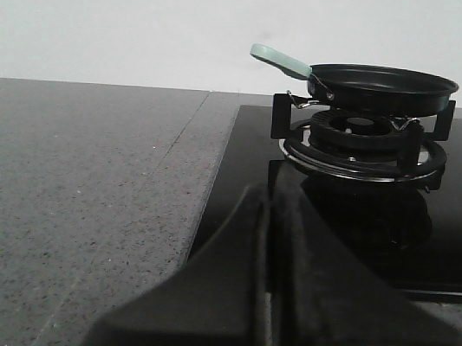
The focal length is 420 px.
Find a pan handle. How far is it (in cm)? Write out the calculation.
Pixel: (293, 68)
Endpoints: (251, 48), (310, 75)
Size in pixels = sqrt((310 - 251)^2 + (75 - 48)^2) = 65 px
Physical size ≈ 6.1 cm
Depth = focal length * physical size / size in pixels = 420 * 6.1 / 65 = 39.4 cm
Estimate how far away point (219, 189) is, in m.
0.372
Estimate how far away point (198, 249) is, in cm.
28.7
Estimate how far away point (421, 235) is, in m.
0.316
